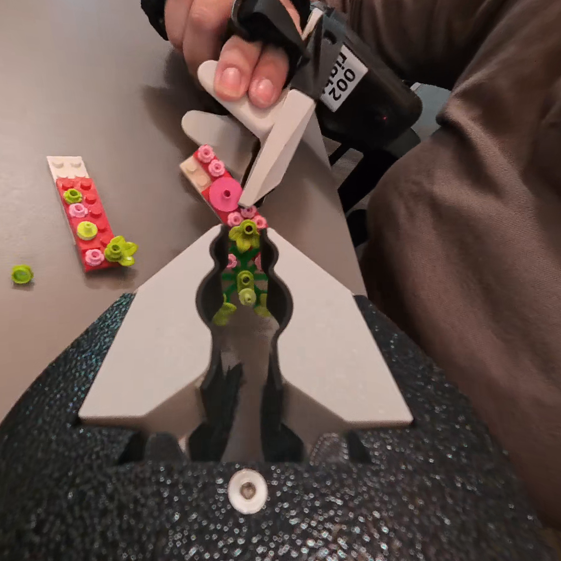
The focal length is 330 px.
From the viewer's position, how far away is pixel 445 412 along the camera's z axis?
7.1 centimetres

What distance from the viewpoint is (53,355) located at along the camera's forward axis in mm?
119

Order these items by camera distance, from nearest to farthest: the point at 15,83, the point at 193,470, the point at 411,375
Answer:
the point at 193,470 → the point at 411,375 → the point at 15,83

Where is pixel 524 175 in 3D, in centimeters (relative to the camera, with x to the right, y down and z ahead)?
(16.5, -7.4, 24.4)

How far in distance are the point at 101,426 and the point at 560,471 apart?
9.78 inches

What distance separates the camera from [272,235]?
12.5 centimetres

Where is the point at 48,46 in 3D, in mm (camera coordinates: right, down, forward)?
(-140, -140, 173)

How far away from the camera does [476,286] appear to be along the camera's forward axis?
0.776 ft

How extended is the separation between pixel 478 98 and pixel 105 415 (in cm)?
33.8

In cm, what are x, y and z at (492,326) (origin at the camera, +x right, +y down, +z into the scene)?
(13.0, 2.7, 22.5)

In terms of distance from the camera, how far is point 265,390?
16.9cm

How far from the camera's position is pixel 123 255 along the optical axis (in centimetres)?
14.0

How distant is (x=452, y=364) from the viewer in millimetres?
234

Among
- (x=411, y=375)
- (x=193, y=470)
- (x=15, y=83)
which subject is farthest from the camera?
(x=15, y=83)

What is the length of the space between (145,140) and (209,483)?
0.195 metres

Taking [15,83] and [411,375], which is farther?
[15,83]

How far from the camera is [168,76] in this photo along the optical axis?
22.5 centimetres

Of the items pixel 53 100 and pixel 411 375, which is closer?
pixel 411 375

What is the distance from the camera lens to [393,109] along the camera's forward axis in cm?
24.2

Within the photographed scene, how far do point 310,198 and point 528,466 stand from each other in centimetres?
21.6

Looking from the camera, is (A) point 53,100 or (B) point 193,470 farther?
(A) point 53,100

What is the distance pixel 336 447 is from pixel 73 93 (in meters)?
0.218

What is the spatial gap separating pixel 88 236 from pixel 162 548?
0.124m
